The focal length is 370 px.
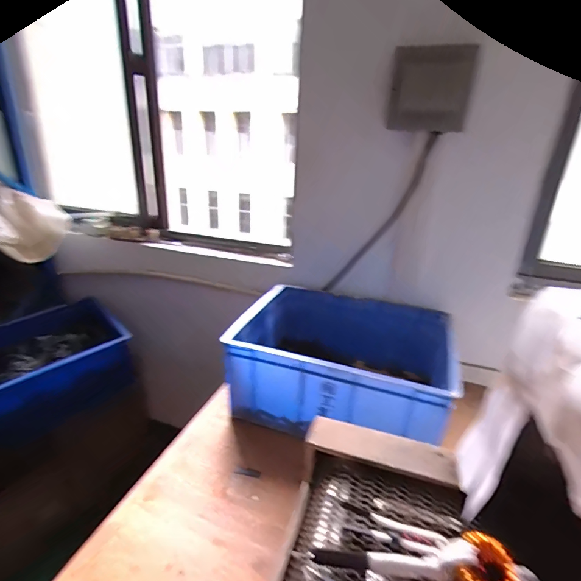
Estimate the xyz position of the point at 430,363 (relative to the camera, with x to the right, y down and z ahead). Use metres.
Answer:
(0.436, 0.228, 1.146)

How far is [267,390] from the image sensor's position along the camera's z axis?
2.912 feet

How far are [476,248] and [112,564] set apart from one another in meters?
1.14

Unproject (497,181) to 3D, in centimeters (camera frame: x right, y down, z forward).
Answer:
(56.7, -29.8, 101.1)

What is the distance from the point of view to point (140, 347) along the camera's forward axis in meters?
1.66

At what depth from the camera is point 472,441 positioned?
1.825 feet

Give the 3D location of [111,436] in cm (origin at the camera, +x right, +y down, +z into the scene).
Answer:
(-84.9, 69.2, 175.2)

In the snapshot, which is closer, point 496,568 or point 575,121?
point 496,568

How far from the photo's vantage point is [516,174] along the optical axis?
0.99 meters

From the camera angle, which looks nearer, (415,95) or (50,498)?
(415,95)

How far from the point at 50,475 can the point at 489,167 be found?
80.13 inches

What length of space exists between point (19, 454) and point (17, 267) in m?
0.88

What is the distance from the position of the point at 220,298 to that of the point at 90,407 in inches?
30.93

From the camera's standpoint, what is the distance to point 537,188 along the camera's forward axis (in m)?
1.00

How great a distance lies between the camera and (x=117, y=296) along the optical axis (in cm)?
143.7

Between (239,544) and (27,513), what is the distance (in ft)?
4.50

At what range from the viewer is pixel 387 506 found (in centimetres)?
54.8

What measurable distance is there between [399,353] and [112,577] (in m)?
0.88

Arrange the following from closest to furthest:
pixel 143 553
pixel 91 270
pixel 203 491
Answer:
1. pixel 143 553
2. pixel 203 491
3. pixel 91 270

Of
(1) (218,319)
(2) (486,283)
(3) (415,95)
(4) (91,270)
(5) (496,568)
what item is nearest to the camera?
(5) (496,568)

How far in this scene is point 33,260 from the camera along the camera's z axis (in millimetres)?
1222

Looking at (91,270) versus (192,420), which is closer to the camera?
(192,420)

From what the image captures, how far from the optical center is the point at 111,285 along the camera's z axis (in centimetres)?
139.9
